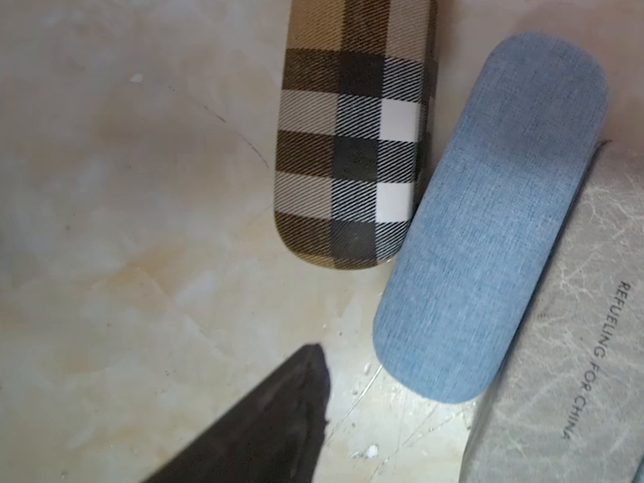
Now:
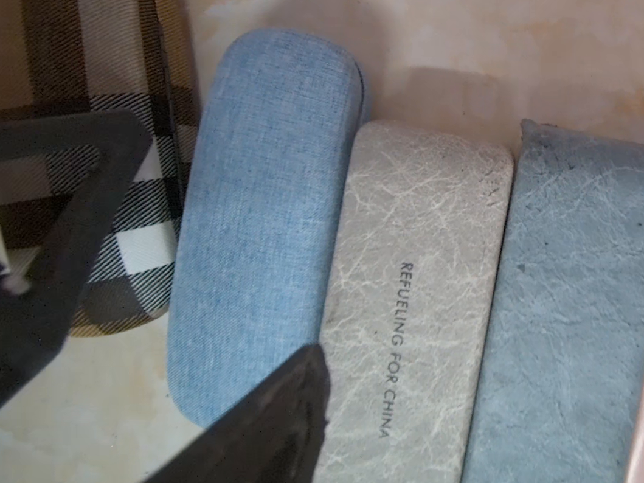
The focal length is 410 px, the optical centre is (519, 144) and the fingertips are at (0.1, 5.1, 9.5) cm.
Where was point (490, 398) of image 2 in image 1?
out of view
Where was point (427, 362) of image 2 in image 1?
[622, 381]
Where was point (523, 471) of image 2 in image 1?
out of view
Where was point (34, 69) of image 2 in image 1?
[347, 21]
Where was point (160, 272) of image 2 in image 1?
[398, 226]
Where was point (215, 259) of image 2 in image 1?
[457, 230]
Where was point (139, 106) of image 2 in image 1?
[417, 75]
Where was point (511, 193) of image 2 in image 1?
out of view
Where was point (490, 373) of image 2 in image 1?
out of view
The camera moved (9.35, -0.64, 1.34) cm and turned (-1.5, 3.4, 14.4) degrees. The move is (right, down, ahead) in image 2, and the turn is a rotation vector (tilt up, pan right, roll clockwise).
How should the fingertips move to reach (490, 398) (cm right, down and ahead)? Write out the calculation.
Match in image 1: out of view, so can't triangulate
Estimated depth ~ 16.9 cm
Right of the camera ~ -1.2 cm
Down from the camera ~ 9.8 cm
Offset = (right, down, depth) - fingertips = (-1.2, 9.8, 16.9) - (0.1, 5.1, 9.5) = (-1.3, 4.7, 7.4) cm
Would closing now pinch that exact spot? no
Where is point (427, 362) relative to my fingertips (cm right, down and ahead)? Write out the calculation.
Match in image 1: (622, 381)
Lens distortion: small
With the camera's turn undone = (622, 381) rotated by (1.5, -3.4, -14.4) degrees = (648, 334)
Parallax in x = 648 - 427 = 221 px
Pixels from centre = 648 - 519 = 129 px
Depth = (focal length * move right - pixels from centre * move ahead) / parallax = (410 * 9.35 - 129 * 1.34) / 221 = (3833.5 - 172.86) / 221 = 3660.64 / 221 = 16.6 cm
Right of the camera ~ -3.7 cm
Down from the camera ~ 8.2 cm
Offset = (right, down, depth) - fingertips = (-3.7, 8.2, 16.6) - (0.1, 5.1, 9.5) = (-3.8, 3.1, 7.1) cm
Would closing now pinch that exact spot? no
